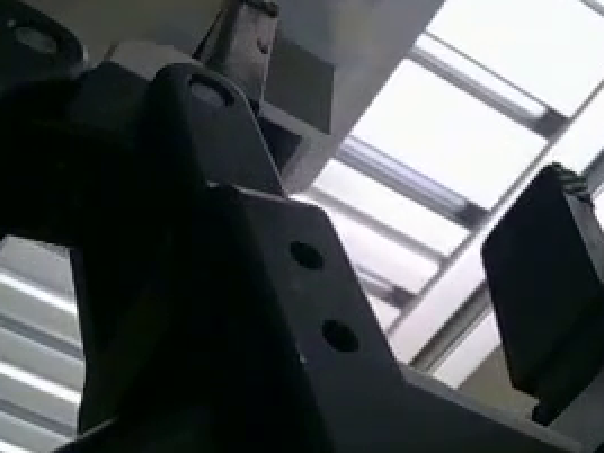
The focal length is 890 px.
Query: Who's closer to the camera, the point at (519, 255) or the point at (107, 415)?
Result: Of the point at (107, 415) and the point at (519, 255), the one nearer the lens is the point at (107, 415).
Query: I'd like the distance from the camera to the point at (350, 127). A rough figure will do.
Result: The point at (350, 127) has a depth from the camera of 25cm.
Query: Measure how far the point at (179, 451) and the point at (350, 127) are from each other. A rough figure will do.
Result: Between the point at (179, 451) and the point at (350, 127), the distance is 19cm.
Query: Distance of the point at (179, 451) from the lens? A rough figure will do.
Result: From the viewpoint of this photo, the point at (179, 451) is 7cm away.
Query: Which of the two, the point at (39, 388) or the point at (566, 192), is further from the camera?
Result: Of the point at (39, 388) and the point at (566, 192), the one with the larger depth is the point at (39, 388).
Query: i need the depth for the point at (341, 73)
A rough figure will do.
Result: In this image, the depth of the point at (341, 73) is roughly 24cm.
